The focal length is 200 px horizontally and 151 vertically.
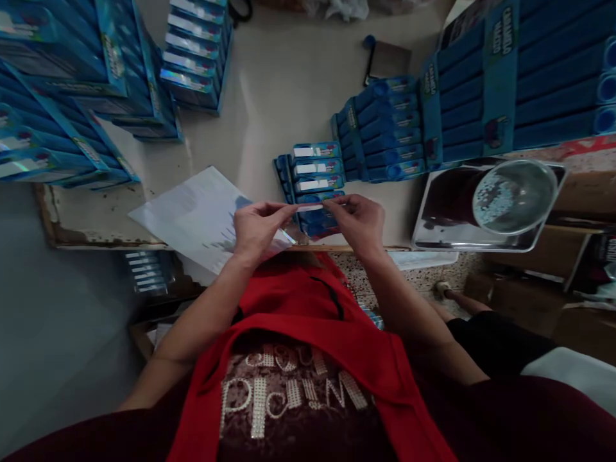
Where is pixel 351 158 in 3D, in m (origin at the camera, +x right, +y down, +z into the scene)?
(0.102, -0.228, 0.478)

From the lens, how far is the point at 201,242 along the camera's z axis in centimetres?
51.7

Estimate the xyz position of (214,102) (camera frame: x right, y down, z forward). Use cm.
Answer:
(-18.8, -34.1, 39.0)

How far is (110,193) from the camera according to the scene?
446 mm

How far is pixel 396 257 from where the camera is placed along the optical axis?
4.425 feet

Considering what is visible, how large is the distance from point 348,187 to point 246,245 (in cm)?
51.0

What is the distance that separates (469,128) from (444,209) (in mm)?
462

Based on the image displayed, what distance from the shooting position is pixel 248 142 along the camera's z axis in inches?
18.64

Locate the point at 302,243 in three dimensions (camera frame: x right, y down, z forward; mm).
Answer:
(-17, 48, 596)

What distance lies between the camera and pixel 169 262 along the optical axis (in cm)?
80.1

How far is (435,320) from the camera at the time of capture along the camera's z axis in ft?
1.01

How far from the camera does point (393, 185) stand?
2.072 feet

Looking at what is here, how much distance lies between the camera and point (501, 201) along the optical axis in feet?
2.33

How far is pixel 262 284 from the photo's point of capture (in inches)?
21.58

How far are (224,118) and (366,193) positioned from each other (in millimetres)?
480
